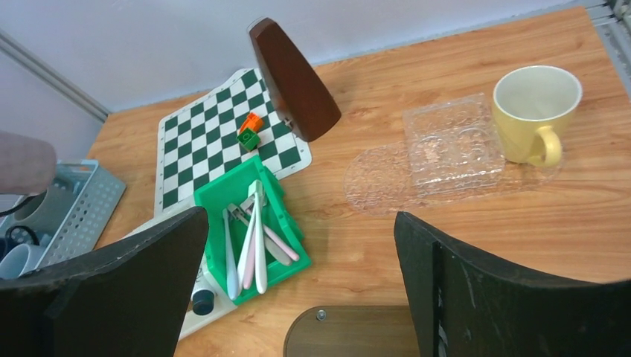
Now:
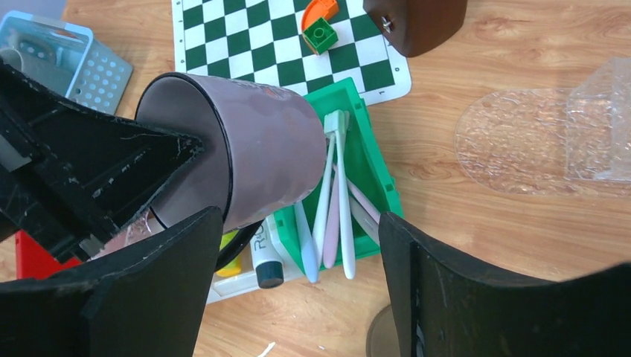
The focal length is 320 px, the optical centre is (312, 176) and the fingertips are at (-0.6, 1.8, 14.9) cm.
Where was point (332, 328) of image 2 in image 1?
[263, 355]
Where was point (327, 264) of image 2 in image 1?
[245, 285]
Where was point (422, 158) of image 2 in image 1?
[322, 205]
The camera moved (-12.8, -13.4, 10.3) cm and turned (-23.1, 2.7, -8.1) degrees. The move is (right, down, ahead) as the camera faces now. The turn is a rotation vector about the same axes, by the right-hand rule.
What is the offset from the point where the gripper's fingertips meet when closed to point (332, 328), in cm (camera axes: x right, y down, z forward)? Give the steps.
Match in image 1: (263, 355)
Lens distortion: small
With the camera's turn undone = (263, 355) rotated by (23.1, -2.7, 8.1) degrees = (241, 203)
Disparity in y = 203 − 328 = -125 px
Pixels from centre = 203 − 176 = 27 px
Depth = (focal length × move down − pixels from centre × move ahead) ÷ disparity = (320 × (-13.4) − 27 × 10.3) ÷ (-125) = (-4288 − 278.1) ÷ (-125) = -4566.1 ÷ (-125) = 36.5 cm
Right of the camera = (x − centre x) × depth ÷ focal length = (332 − 312) × 36.5 ÷ 320 = 2.3 cm
Down from the camera = (y − centre y) × depth ÷ focal length = (328 − 176) × 36.5 ÷ 320 = 17.3 cm
From the fingertips = (right, down, depth) − fingertips = (2.3, 17.3, 36.5) − (-0.6, 1.8, 14.9) = (2.9, 15.5, 21.6) cm
Between the fingers? no
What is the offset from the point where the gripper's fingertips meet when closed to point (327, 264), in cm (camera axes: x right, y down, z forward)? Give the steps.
Match in image 1: (245, 285)
Lens distortion: small
With the camera's turn undone = (245, 285) rotated by (23.1, -2.7, 8.1) degrees = (227, 142)
Disparity in y = 142 − 264 = -122 px
Pixels from centre = 142 − 176 = -34 px
Depth = (focal length × move down − pixels from centre × move ahead) ÷ disparity = (320 × (-13.4) − (-34) × 10.3) ÷ (-122) = (-4288 − (-350.2)) ÷ (-122) = -3937.8 ÷ (-122) = 32.3 cm
Right of the camera = (x − centre x) × depth ÷ focal length = (327 − 312) × 32.3 ÷ 320 = 1.5 cm
Down from the camera = (y − centre y) × depth ÷ focal length = (264 − 176) × 32.3 ÷ 320 = 8.9 cm
From the fingertips = (right, down, depth) − fingertips = (1.5, 8.9, 32.3) − (-0.6, 1.8, 14.9) = (2.1, 7.1, 17.4) cm
Between the fingers? no
